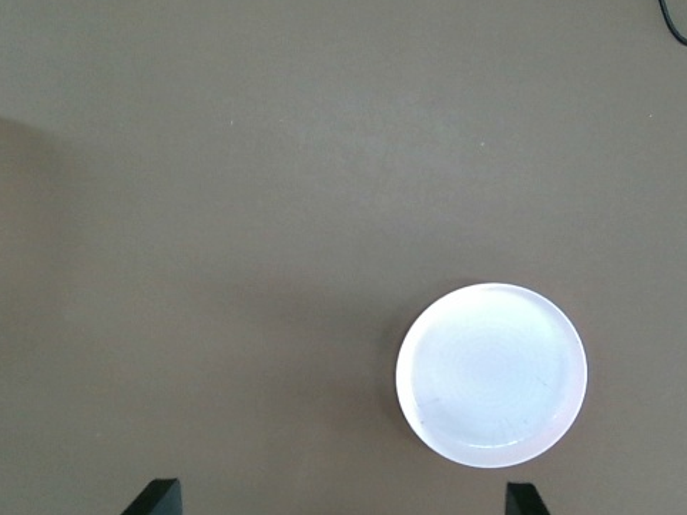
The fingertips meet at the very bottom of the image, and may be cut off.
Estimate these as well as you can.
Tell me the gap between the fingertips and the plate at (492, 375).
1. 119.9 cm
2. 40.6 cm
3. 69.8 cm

2

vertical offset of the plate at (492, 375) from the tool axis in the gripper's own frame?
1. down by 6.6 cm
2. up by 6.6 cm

1

